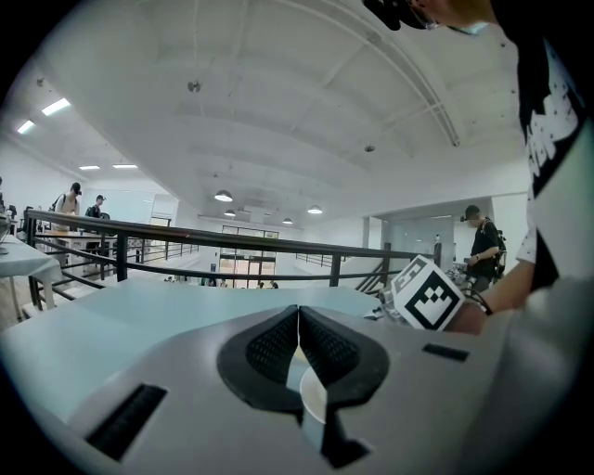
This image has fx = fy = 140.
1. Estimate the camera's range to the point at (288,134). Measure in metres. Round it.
3.06 metres.
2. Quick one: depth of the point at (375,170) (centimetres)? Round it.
391 centimetres.
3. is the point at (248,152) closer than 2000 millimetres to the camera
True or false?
False.
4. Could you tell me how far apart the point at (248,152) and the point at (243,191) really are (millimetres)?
2339 millimetres.
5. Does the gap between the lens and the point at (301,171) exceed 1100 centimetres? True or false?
False.
